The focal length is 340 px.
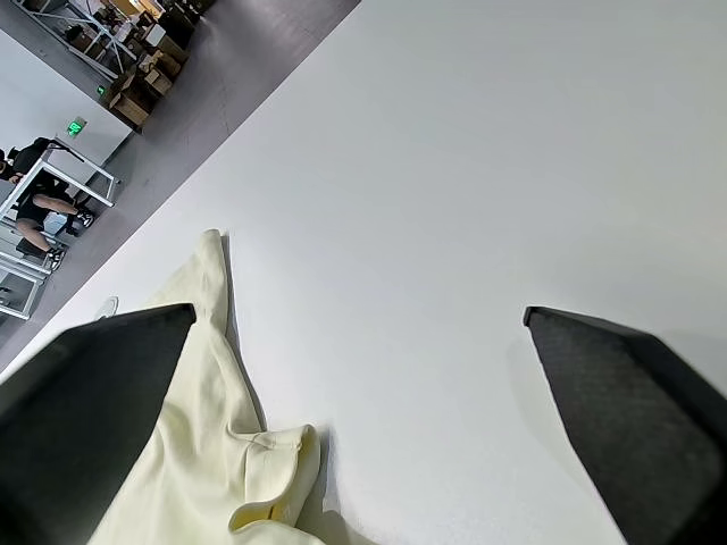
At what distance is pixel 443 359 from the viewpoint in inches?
6.86

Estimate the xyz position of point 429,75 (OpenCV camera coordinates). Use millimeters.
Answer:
(54, -180, 288)

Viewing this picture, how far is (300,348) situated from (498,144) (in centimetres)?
18.3

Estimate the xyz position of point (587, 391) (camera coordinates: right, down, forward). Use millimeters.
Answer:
(47, 21, 73)

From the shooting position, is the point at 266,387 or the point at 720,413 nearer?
the point at 720,413

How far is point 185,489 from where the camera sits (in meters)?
0.226

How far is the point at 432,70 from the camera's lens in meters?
0.289

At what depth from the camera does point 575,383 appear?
3.06 inches

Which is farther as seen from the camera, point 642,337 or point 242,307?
point 242,307

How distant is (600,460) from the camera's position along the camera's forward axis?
0.222ft

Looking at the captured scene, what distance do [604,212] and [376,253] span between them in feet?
0.417

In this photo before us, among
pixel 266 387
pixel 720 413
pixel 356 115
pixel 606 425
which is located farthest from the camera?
pixel 356 115

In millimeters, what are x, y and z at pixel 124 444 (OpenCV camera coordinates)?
(-49, 31, 70)

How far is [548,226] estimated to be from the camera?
0.175m

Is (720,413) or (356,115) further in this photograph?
(356,115)

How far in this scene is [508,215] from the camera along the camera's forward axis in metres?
0.190

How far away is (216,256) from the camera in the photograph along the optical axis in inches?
13.39

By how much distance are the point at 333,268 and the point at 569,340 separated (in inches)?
7.34

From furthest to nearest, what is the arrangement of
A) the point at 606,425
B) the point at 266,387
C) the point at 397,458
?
the point at 266,387 → the point at 397,458 → the point at 606,425

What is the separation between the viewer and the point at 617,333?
65 millimetres

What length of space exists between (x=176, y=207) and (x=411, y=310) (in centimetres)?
42.7

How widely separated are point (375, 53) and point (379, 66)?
0.028 m

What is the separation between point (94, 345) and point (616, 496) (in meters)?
0.098
